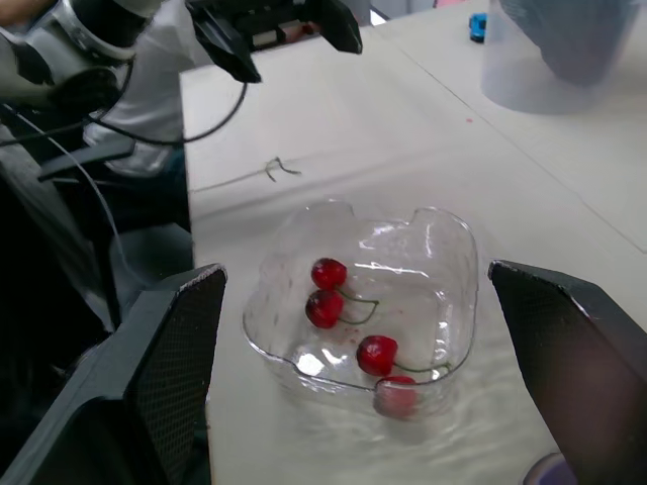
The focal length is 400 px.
**Question:** Need depth of pixel column 590, row 69 from the camera. Use centimetres. Roughly is fine. Spell it out.
**Answer:** Forty-six centimetres

**Question:** Please report the distance between the lens and pixel column 542, row 125. Use centimetres. Roughly is fine. Spell it out.
**Answer:** Fifty centimetres

**Question:** Guess how far pixel column 372, row 125 is from the lens. Use centimetres. Roughly is fine. Spell it out.
**Answer:** Fifty-five centimetres

**Question:** In three-dimensional space, how far apart are pixel column 542, row 125 and pixel column 342, row 116 (centimetres)? Roughly is fine. Spell it out.
**Answer:** Twenty-six centimetres

**Question:** Is pixel column 553, row 321 nearer to the camera than pixel column 534, row 61, or the other way round?
**Answer:** Pixel column 553, row 321

